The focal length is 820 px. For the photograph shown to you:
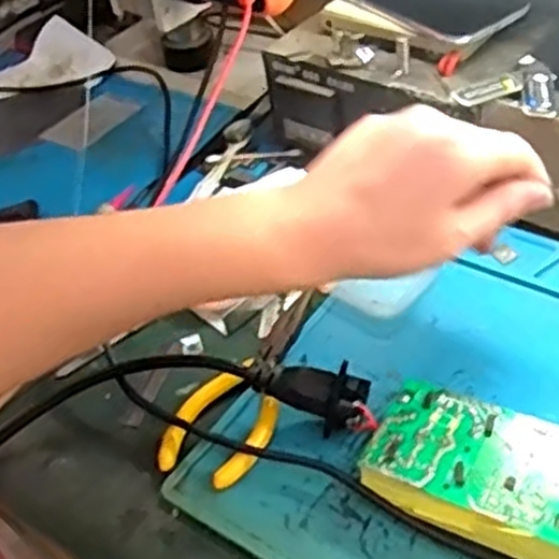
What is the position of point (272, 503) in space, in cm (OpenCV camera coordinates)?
(-0.2, 10.2, 39.9)

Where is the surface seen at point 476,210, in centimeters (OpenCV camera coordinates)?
(9.3, -3.3, 38.1)

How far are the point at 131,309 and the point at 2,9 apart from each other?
0.258 metres

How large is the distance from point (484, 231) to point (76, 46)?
468 mm

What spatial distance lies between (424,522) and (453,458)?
3.1 centimetres

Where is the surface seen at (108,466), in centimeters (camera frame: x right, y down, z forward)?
(-8.3, 9.0, 43.1)

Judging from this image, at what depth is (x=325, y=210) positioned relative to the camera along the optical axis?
0.366 meters

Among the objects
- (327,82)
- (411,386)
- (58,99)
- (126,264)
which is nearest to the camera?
(126,264)

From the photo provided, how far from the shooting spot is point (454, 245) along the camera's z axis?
15.01 inches

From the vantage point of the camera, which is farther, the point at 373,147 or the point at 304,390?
the point at 304,390

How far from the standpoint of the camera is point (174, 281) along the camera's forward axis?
0.363m

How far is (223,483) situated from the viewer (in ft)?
1.334

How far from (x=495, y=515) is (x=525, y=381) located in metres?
0.099

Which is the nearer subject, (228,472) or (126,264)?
(126,264)

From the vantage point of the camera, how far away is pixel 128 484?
421mm

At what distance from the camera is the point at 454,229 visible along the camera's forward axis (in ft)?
1.233

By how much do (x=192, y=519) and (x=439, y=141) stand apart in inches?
8.21

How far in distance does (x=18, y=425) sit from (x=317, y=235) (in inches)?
7.59

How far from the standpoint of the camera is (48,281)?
1.135 feet

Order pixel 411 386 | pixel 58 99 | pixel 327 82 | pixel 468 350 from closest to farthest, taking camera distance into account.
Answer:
pixel 411 386, pixel 468 350, pixel 327 82, pixel 58 99

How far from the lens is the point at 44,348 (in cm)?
36.2

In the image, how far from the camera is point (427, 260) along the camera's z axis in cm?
38.3

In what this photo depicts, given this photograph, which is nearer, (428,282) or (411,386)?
(411,386)
